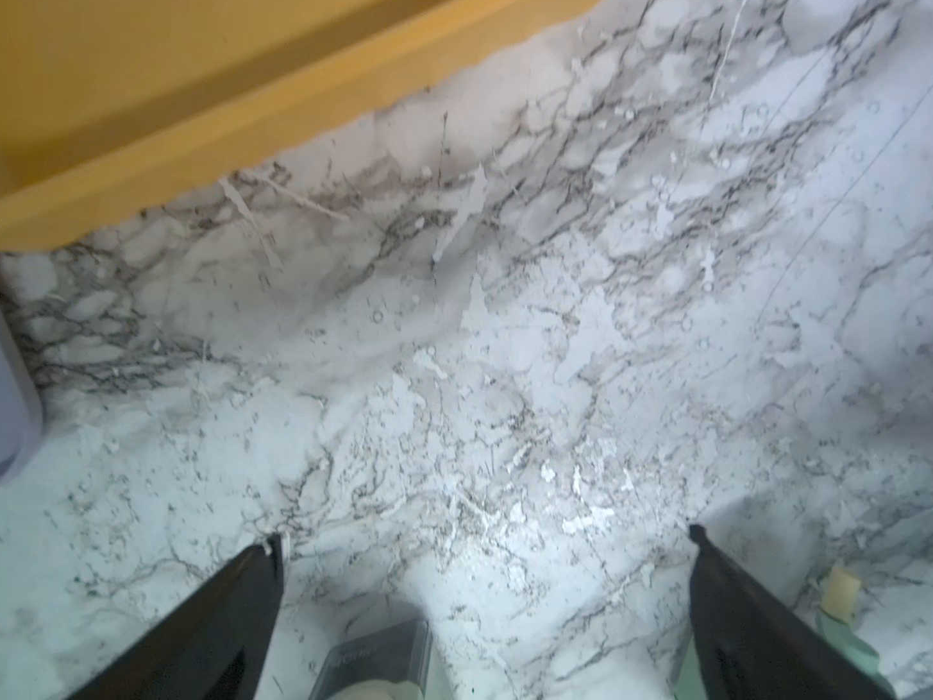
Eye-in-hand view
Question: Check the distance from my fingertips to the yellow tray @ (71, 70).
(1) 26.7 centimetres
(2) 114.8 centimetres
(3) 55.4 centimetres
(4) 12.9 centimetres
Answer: (1) 26.7 centimetres

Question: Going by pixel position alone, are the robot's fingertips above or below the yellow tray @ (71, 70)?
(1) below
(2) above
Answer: (1) below

